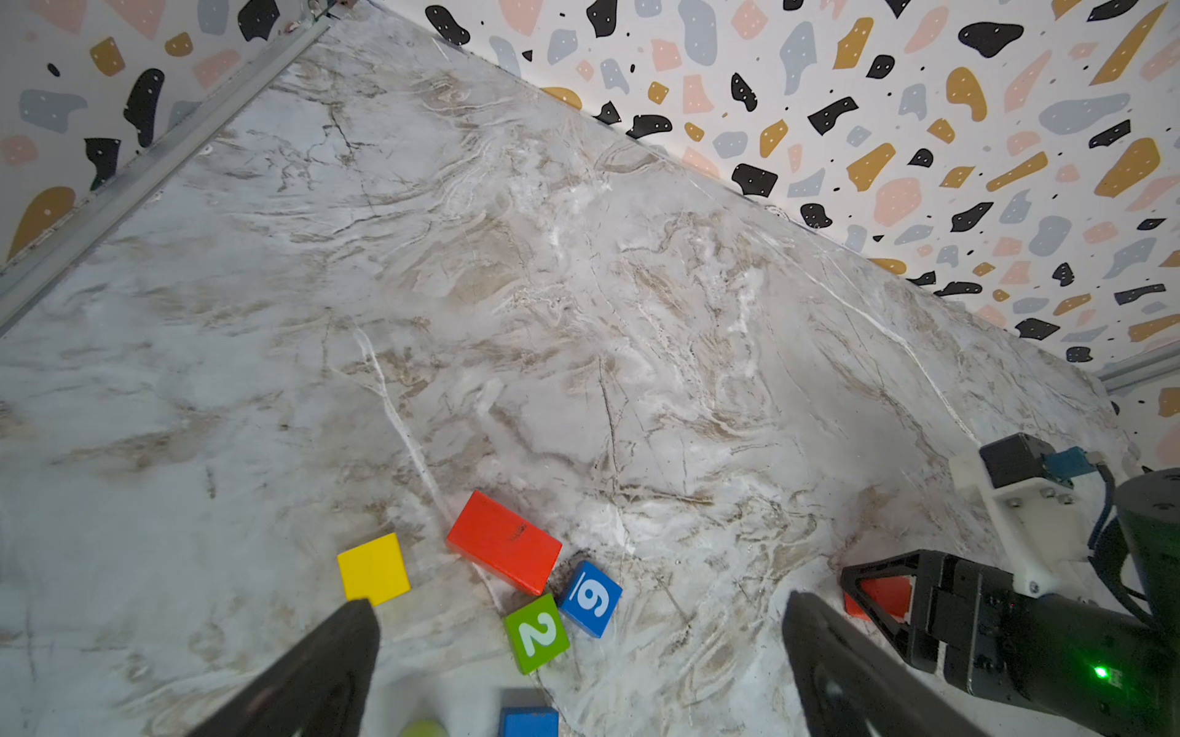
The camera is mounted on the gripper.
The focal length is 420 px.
Q: gripper aperture needed for the green cube at [534, 627]?
A: 30 millimetres
Q: Width of the blue cube at [587, 605] please.
A: 30 millimetres
Q: What is the real-world size of the red slab at [493, 535] at its longest?
A: 60 millimetres
